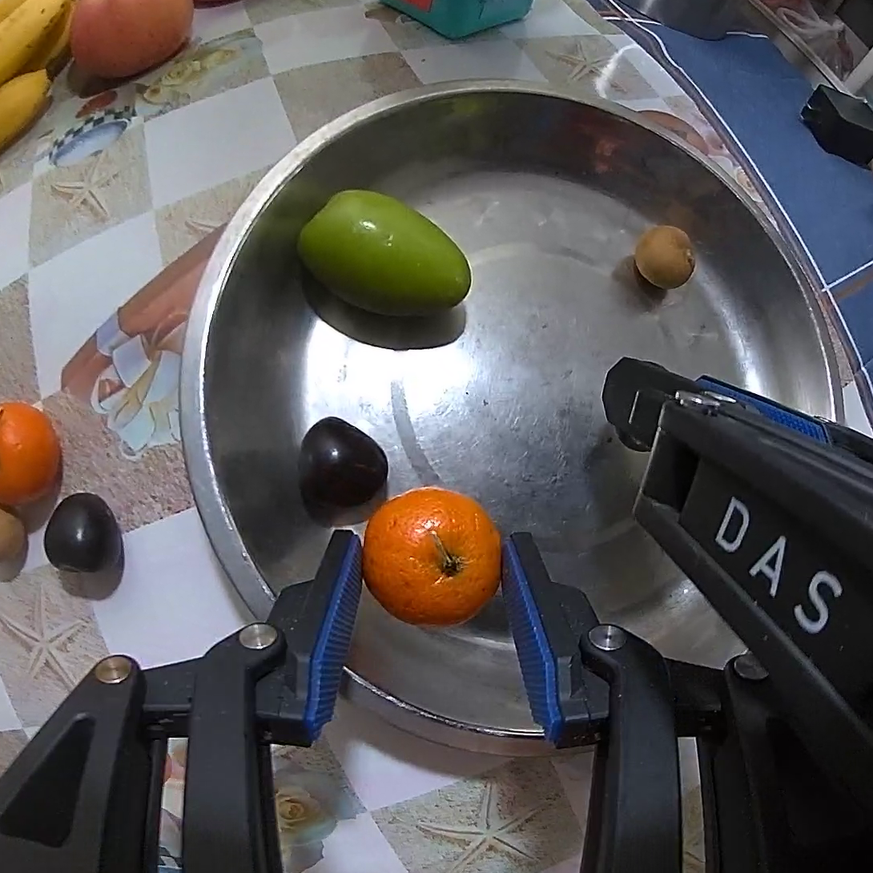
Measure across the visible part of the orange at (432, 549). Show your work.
Real span: about 3.3 cm
Edge pixels: (432, 487), (432, 625)
Span in the image = 625 - 487 = 138 px
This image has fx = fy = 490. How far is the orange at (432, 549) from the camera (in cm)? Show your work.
Depth = focal length * real span / span in the image = 490 * 3.3 / 138 = 11.7 cm
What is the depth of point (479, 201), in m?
0.181
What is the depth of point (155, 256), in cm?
16.6
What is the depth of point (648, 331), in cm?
17.9
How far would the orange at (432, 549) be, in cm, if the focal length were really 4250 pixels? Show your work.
Depth = focal length * real span / span in the image = 4250 * 3.3 / 138 = 101.6 cm
